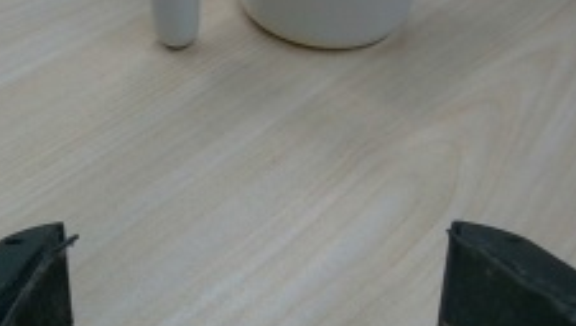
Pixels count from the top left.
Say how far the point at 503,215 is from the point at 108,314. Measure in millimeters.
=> roughly 118 mm
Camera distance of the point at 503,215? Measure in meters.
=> roughly 0.174 m
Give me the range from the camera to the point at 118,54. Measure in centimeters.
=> roughly 20.6 cm
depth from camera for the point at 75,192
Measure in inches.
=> roughly 6.2 in
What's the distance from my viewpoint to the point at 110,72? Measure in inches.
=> roughly 7.8 in
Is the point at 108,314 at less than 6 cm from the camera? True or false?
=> false
